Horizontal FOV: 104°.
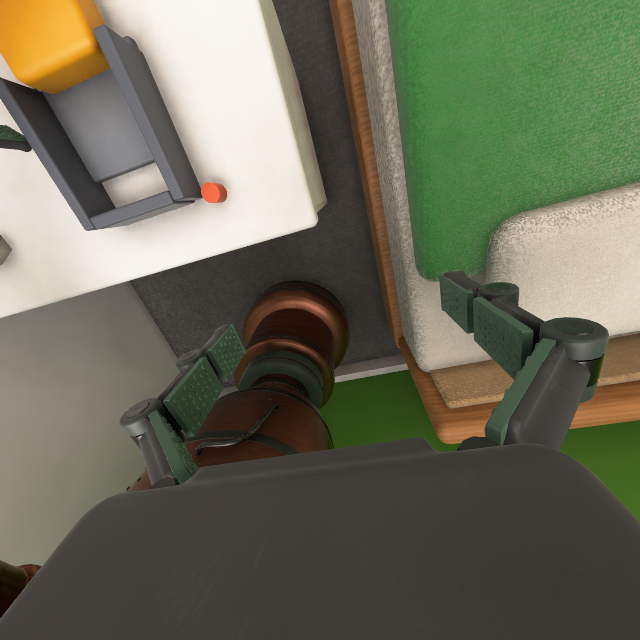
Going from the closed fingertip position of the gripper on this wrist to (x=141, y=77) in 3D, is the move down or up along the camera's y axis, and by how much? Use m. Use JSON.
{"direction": "up", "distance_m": 0.235}

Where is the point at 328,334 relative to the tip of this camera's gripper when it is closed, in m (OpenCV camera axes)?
(0.027, 0.064, 0.899)

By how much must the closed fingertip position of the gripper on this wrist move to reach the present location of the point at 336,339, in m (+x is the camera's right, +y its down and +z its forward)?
(0.067, 0.092, 0.980)

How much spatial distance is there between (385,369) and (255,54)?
128.2cm

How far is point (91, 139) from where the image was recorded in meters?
0.28

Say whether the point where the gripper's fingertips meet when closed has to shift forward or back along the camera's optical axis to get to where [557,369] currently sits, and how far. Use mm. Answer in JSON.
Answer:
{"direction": "back", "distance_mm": 96}

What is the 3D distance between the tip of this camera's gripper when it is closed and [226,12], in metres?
0.32

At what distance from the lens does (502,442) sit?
0.201 ft

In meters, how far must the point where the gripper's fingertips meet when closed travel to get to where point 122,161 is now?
0.33

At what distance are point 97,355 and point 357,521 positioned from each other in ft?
4.62

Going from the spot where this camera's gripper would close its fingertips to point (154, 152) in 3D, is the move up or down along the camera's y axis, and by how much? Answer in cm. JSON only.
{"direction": "up", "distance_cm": 16.7}

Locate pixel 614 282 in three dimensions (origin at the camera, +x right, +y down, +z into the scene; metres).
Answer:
(0.587, -0.075, 0.500)

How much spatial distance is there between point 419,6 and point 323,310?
845mm

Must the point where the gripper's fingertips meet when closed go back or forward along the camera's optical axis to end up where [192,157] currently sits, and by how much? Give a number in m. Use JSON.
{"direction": "forward", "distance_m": 0.127}

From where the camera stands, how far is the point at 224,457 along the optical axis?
1.365ft

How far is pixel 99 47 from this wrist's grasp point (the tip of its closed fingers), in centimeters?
33.3

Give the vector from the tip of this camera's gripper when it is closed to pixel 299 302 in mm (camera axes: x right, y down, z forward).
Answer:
(-97, -73, 912)

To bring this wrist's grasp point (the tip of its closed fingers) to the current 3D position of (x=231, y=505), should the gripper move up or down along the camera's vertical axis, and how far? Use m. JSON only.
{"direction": "down", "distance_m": 0.034}

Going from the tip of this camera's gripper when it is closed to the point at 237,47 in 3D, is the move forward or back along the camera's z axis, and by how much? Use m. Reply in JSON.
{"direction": "forward", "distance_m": 0.083}

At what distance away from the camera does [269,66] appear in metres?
0.26
